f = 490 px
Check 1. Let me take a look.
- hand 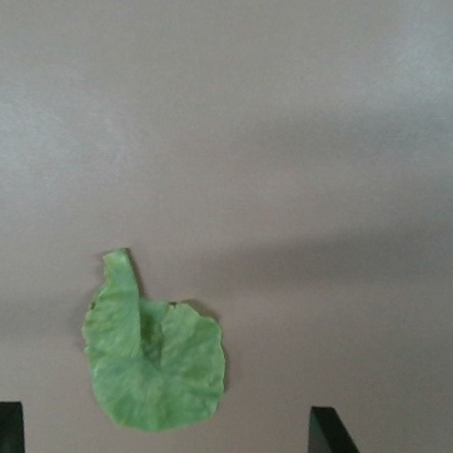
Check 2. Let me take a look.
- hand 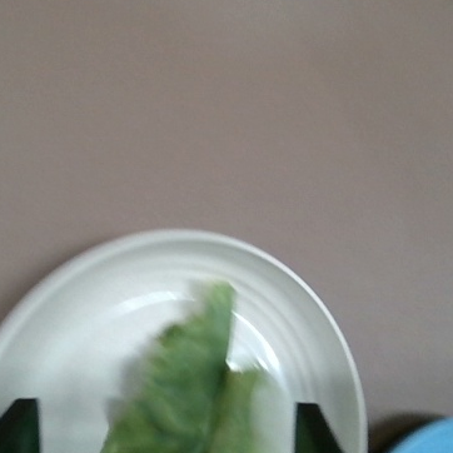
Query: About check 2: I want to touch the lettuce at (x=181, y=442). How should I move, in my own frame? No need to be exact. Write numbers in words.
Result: Right: zero centimetres, down: three centimetres, forward: six centimetres
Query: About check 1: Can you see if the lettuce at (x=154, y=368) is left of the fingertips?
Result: Yes
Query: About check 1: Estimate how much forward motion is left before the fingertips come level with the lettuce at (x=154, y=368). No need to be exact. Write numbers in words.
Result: Nineteen centimetres
